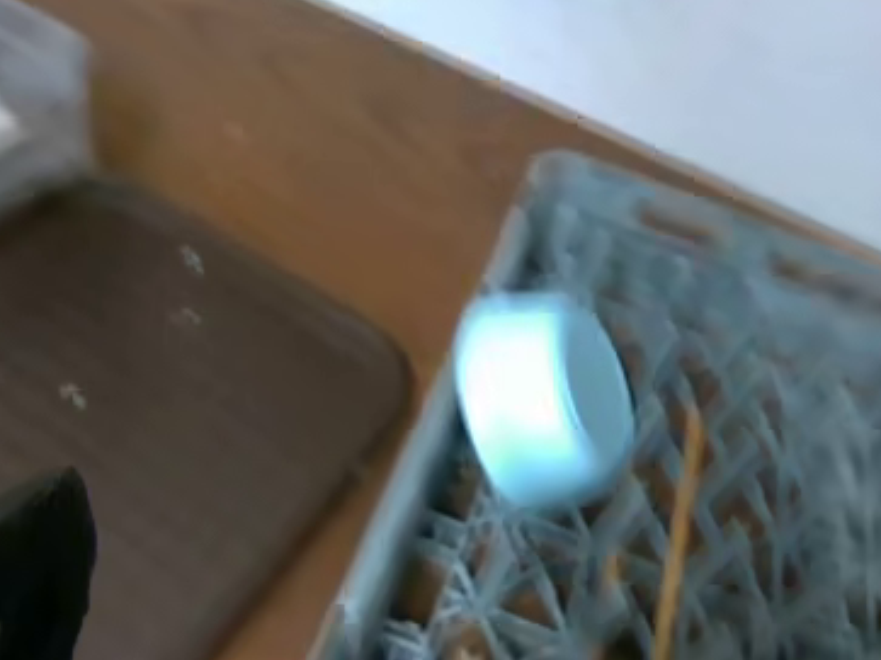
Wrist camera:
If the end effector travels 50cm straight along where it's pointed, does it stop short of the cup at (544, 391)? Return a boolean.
False
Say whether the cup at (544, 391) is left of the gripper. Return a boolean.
False
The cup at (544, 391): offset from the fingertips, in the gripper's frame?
2.3cm to the right; 15.1cm down; 24.3cm forward
